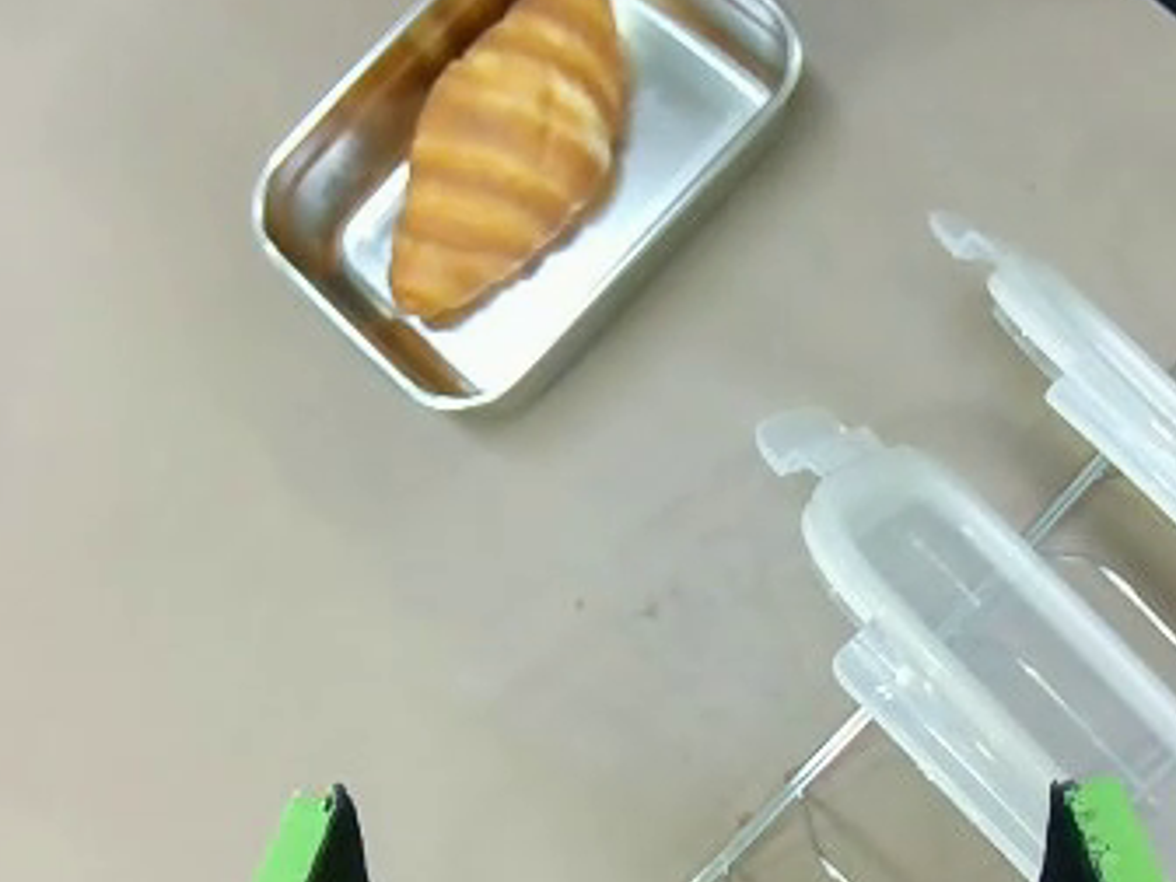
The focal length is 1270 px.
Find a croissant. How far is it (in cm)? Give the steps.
Pixel: (519, 138)
Edges: (394, 252), (621, 45)
Size in pixels = √((621 − 394)² + (252 − 45)²) = 307 px
Real size ≈ 11.5 cm
Distance from the camera = focal length × real size / size in pixels = 1270 × 11.5 / 307 = 47.6 cm
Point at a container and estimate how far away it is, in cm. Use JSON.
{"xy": [712, 43], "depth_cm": 47.2}
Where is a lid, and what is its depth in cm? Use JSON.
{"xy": [1118, 393], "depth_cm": 28.2}
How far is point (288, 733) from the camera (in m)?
0.461
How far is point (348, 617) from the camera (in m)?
0.465
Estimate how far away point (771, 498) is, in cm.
44.6
